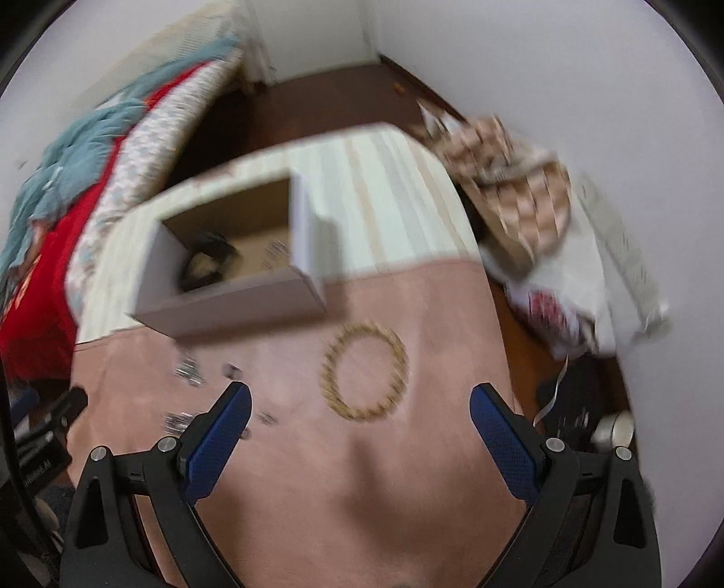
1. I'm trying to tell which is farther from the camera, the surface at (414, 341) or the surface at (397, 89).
The surface at (397, 89), I'd say.
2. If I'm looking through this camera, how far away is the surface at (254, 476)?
It's roughly 19.1 centimeters from the lens.
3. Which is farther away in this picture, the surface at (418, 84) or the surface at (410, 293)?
The surface at (418, 84) is further away.
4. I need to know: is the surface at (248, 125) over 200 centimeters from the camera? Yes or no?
No
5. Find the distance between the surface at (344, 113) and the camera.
Looks like 119.7 centimeters.
